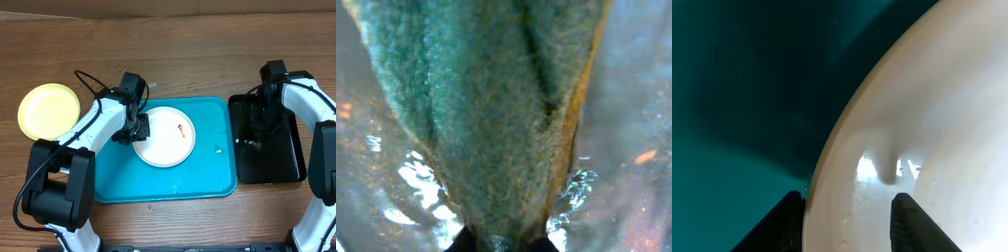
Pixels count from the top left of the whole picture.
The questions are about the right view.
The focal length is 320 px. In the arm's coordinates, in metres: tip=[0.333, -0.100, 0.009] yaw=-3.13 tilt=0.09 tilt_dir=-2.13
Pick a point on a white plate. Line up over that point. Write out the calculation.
White plate: at (1002, 114)
Going straight down, the gripper lands at: (845, 196)
Error right in the image ≈ 0.049 m
Error up in the image ≈ 0.025 m
Image right, in the arm's axes = (cos(yaw), sin(yaw)) = (cos(-3.13), sin(-3.13)) = (-1.000, -0.012)
Image up, in the arm's axes = (-sin(yaw), cos(yaw)) = (0.012, -1.000)
Move = error right × image right + error up × image up = 0.049 × (-1.000, -0.012) + 0.025 × (0.012, -1.000) = (-0.049, -0.026) m
Target = tip + move = (0.333, -0.100) + (-0.049, -0.026) = (0.284, -0.126) m
Length of the move = √((-0.049)² + (-0.026)²) = 0.055 m
Already lined up (within 0.02 m)? 0.055 ≥ 0.02, so no
